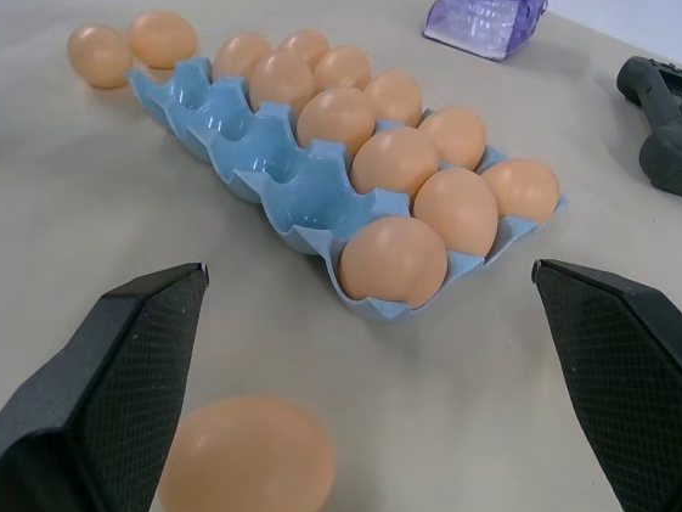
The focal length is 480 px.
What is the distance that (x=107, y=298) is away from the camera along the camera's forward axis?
0.07 m

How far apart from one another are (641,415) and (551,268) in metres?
0.04

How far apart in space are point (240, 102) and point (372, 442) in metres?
0.22

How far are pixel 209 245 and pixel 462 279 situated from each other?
13.1cm

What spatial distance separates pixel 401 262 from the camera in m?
0.20

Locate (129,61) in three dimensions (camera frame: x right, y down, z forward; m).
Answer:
(-0.149, -0.137, 0.336)

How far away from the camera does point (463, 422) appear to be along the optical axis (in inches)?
7.11

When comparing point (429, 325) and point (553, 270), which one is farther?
point (429, 325)

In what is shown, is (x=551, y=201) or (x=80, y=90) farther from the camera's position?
(x=80, y=90)

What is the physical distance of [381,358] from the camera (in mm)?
200

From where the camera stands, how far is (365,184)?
0.807 feet

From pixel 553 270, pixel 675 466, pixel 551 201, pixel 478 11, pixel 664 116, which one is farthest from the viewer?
pixel 478 11

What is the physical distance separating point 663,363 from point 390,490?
11.7 centimetres

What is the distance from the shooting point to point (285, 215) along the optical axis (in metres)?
0.23

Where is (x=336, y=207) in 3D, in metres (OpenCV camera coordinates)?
(-0.002, -0.025, 0.244)

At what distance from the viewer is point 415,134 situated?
251mm

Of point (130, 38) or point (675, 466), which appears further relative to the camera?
point (130, 38)

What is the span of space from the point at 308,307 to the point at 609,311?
15.4 cm

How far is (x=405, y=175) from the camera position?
240mm

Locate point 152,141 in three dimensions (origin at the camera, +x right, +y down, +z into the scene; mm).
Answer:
(-121, -73, 307)

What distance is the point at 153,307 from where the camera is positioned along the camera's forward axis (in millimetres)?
75

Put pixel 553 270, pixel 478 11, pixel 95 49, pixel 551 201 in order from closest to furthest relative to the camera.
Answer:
1. pixel 553 270
2. pixel 551 201
3. pixel 95 49
4. pixel 478 11

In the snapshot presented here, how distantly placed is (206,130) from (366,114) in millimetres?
89
